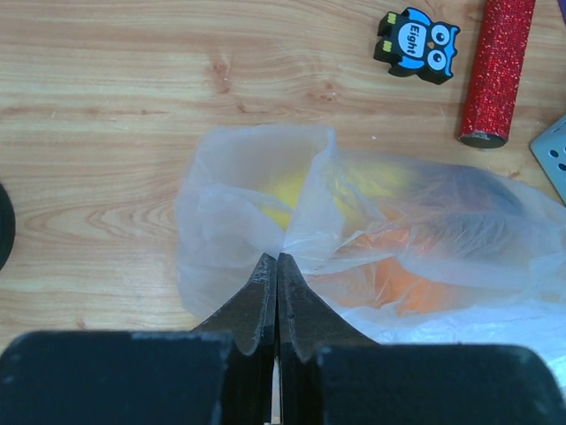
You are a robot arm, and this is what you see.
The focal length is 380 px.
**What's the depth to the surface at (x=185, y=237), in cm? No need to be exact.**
29 centimeters

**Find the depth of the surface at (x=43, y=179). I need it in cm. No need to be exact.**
28 centimeters

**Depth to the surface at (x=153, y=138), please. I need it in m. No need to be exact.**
0.30 meters

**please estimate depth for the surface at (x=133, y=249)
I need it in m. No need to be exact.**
0.29 meters

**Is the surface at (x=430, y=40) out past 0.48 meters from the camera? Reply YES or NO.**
NO

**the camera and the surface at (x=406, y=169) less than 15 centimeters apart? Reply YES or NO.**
NO

